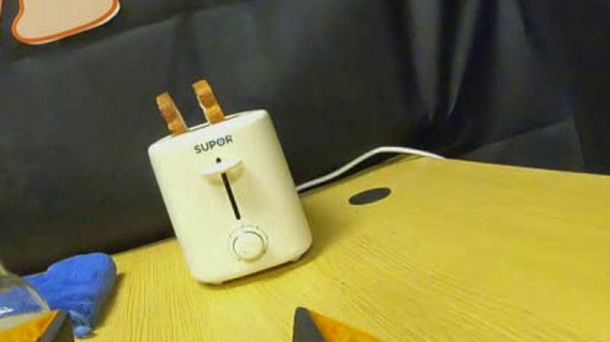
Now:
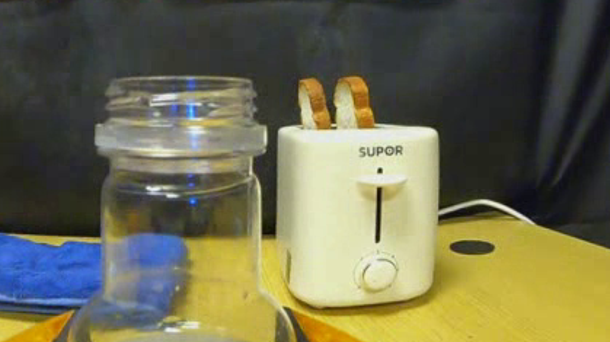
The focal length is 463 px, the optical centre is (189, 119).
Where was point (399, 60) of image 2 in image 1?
[255, 48]
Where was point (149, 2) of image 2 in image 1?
[22, 63]
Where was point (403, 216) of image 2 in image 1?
[253, 191]
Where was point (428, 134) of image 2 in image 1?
[258, 116]
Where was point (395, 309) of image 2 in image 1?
[282, 271]
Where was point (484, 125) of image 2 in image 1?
[358, 81]
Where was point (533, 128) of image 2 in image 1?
[410, 73]
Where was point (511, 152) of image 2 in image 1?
[394, 97]
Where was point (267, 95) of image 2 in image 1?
[144, 113]
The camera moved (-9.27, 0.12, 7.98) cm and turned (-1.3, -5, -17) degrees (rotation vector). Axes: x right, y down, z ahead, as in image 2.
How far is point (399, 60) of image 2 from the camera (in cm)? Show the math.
In image 1: (255, 48)
Lens distortion: too large to triangulate
Depth ≈ 54.2 cm
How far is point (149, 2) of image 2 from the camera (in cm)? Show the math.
In image 1: (22, 63)
Lens distortion: too large to triangulate
Depth ≈ 53.9 cm
